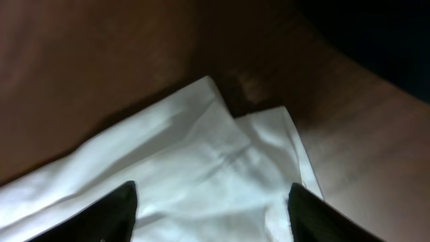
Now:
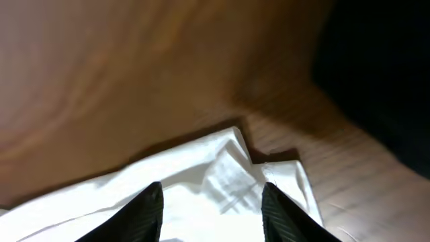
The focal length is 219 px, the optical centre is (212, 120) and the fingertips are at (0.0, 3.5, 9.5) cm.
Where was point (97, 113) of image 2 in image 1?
[30, 84]
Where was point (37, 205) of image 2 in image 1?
out of view
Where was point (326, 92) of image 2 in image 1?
[310, 20]
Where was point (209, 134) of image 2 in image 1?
[180, 90]
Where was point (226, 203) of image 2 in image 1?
[216, 165]
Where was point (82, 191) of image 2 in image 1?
[32, 183]
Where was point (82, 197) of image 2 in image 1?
[32, 191]
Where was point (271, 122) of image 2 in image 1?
[248, 66]
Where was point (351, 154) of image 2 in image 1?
[340, 91]
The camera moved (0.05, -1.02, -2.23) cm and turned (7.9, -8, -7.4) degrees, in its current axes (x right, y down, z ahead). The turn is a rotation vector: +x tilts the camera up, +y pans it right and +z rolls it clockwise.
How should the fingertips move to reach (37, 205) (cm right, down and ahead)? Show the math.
Match in image 1: out of view, so can't triangulate
Estimated depth ~ 25.3 cm
Right of the camera ~ -20.6 cm
Down from the camera ~ 10.0 cm
From the fingertips = (right, down, depth) - fingertips = (-20.6, 10.0, 25.3) - (0.0, 3.5, 9.5) = (-20.6, 6.5, 15.8) cm
Between the fingers? no
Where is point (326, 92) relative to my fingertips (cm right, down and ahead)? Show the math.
Match in image 1: (310, 20)
Lens distortion: small
With the camera's turn undone = (310, 20) rotated by (-7.9, 8, 7.4) degrees = (354, 64)
Shift in x = 354 - 326 = 28 px
Pixels from centre = 354 - 212 = 142 px
Depth = (focal length * move right - pixels from centre * move ahead) / shift = (219 * 0.05 - 142 * (-2.23)) / 28 = (10.95 - (-316.66)) / 28 = 327.61 / 28 = 11.7 cm
Right of the camera = (x - centre x) * depth / focal length = (326 - 212) * 11.7 / 219 = 6.1 cm
Down from the camera = (y - centre y) * depth / focal length = (92 - 120) * 11.7 / 219 = -1.5 cm
From the fingertips = (right, down, depth) - fingertips = (6.1, -1.5, 11.7) - (0.0, 3.5, 9.5) = (6.1, -5.0, 2.2) cm
Between the fingers? no
